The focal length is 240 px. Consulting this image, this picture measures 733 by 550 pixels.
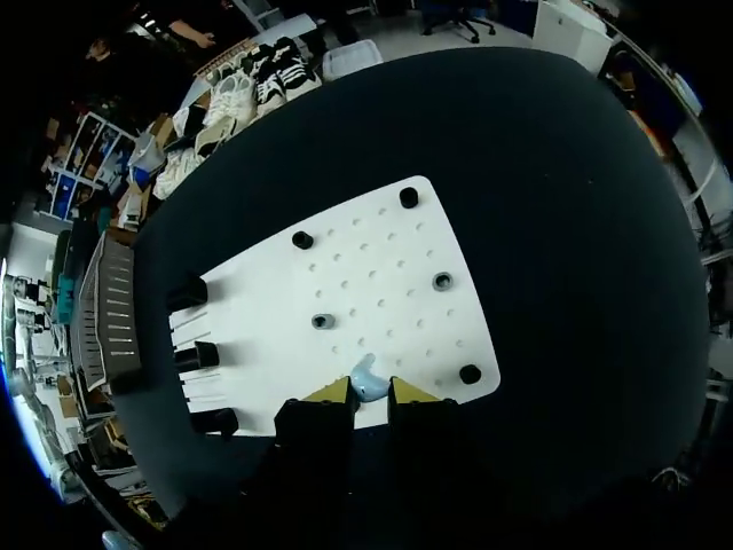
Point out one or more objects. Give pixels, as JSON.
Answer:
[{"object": "small light blue earbud", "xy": [364, 374]}]

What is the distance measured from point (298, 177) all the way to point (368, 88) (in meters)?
0.13

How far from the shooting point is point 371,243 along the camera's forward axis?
16.2 cm

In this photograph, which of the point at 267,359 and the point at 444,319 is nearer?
the point at 444,319

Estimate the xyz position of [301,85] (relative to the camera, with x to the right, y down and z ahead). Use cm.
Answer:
(-19.4, -56.4, 47.6)

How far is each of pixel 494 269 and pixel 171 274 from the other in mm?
343

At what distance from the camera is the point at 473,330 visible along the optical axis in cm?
14.1

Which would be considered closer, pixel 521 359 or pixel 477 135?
pixel 521 359

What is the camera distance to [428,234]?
0.15 metres

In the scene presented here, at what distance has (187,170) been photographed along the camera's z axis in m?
0.55

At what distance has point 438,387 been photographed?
5.59 inches

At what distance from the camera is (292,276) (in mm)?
172

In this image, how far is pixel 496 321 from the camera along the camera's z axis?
14.5 cm

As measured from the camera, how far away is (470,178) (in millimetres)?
160

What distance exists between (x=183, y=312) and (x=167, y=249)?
0.11 m

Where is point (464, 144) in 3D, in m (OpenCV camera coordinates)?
(0.077, -0.118, 0.164)

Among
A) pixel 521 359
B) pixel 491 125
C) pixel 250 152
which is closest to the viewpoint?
pixel 521 359

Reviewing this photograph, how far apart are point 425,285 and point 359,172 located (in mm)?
107
